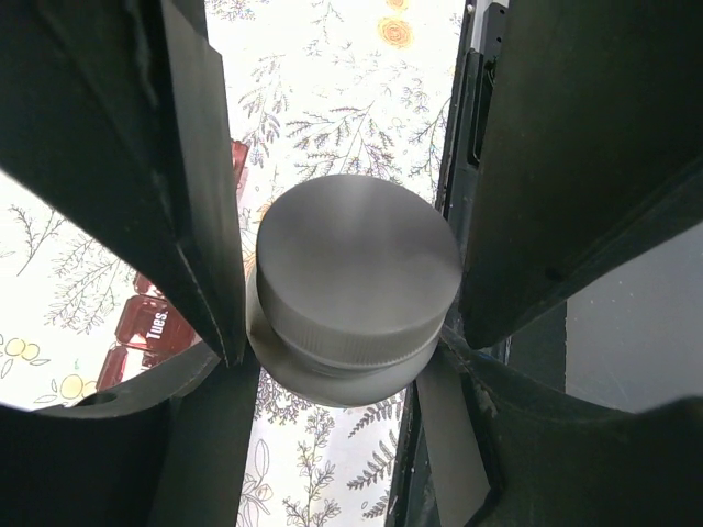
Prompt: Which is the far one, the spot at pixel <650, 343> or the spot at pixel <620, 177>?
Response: The spot at pixel <650, 343>

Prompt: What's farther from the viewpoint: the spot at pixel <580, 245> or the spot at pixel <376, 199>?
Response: The spot at pixel <376, 199>

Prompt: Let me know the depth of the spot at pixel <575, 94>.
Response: 2.4 inches

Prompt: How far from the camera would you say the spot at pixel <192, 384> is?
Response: 3.2 inches

